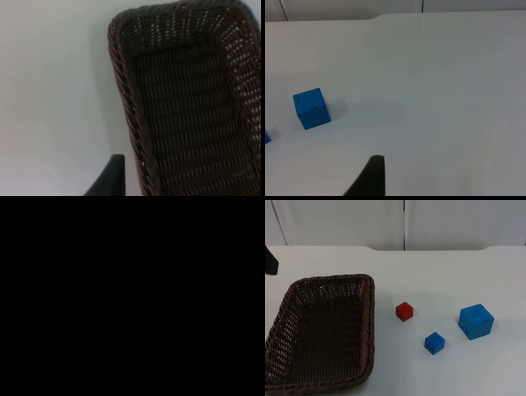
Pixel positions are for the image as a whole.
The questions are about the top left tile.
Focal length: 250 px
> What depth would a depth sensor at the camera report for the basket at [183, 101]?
34 cm
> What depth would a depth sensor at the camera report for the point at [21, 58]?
33 cm
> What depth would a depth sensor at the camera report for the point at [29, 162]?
30 cm
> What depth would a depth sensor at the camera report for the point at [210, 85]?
35 cm
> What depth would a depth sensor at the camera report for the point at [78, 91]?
33 cm
